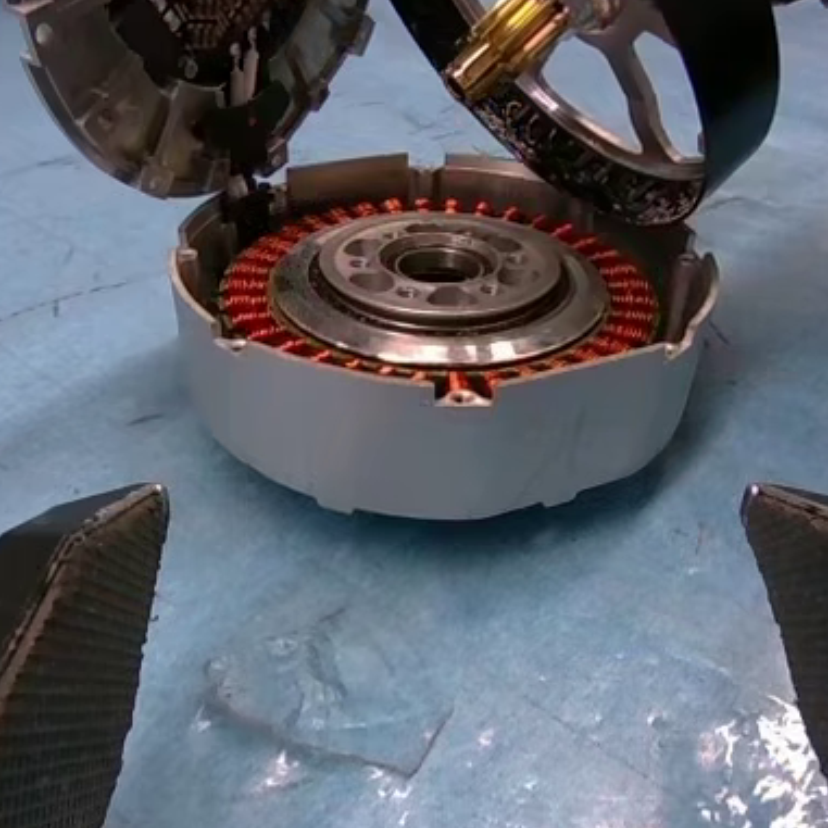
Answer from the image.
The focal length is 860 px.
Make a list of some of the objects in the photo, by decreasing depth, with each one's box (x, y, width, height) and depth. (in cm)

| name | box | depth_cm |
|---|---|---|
| round gray motor cover | [172, 156, 545, 363] | 12.3 |
| clear plastic piece | [206, 606, 246, 170] | 11.8 |

